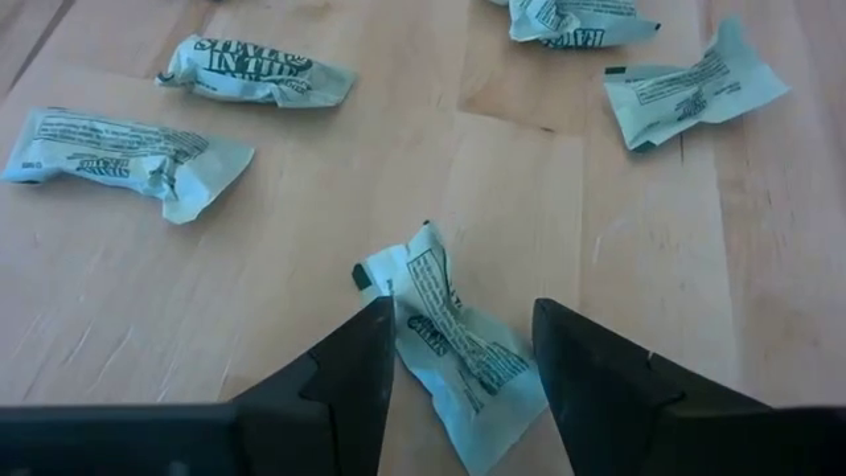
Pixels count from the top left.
From the camera's view, if the gripper moved a little leftward, would the space between it and the green-and-white packet seen at <668, 98> get larger or smaller?
larger

Sweeping the pale green-and-white wrapper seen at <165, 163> away from the green-and-white packet seen at <668, 98> means moving it which way in the image, left or right?
left

If I flick the pale green-and-white wrapper sideways toward whichever left-or-right border of the image is closest, does it go left or right?
left

